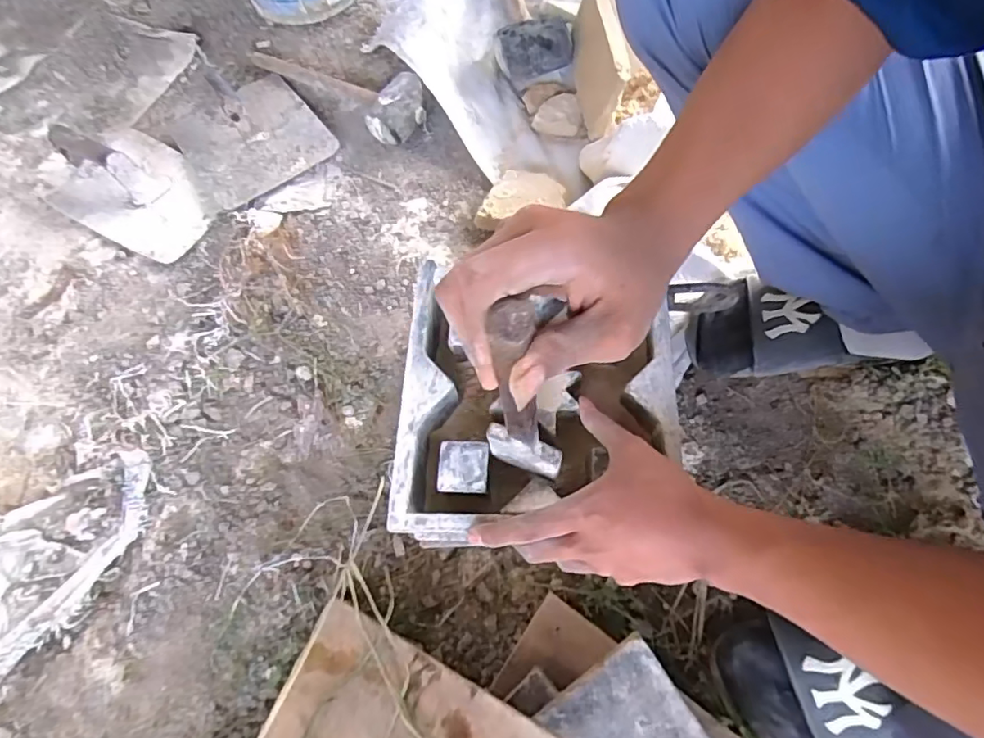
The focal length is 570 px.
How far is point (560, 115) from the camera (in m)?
0.758
